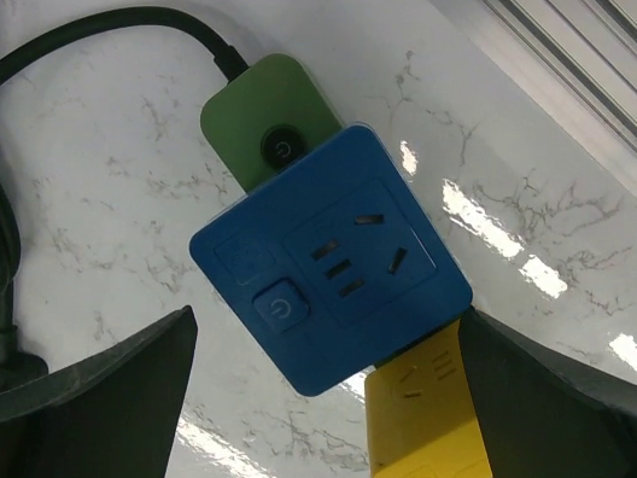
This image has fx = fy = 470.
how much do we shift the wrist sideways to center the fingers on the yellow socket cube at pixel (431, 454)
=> Right by 3.2 cm
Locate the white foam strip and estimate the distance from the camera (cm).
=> Can't see any white foam strip
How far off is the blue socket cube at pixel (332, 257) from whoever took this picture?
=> 12.7 cm
